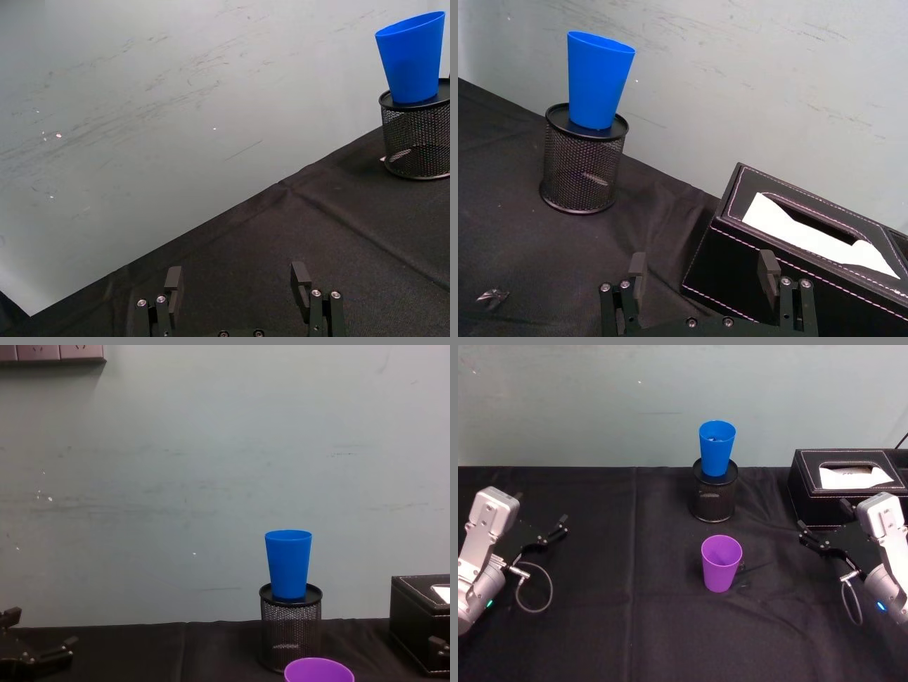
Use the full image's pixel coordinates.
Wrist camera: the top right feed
Question: I need the length of the blue cup at (596, 79).
Answer: around 3.7 in

Question: Find the true width of the blue cup at (596, 79).
Answer: 2.0 in wide.

Question: Compare the blue cup at (596, 79) with the tissue box at (823, 303): which one is closer to the camera?
Answer: The tissue box, it seems.

Question: distance camera the holder at (585, 165)
Answer: Looks like 10.7 in.

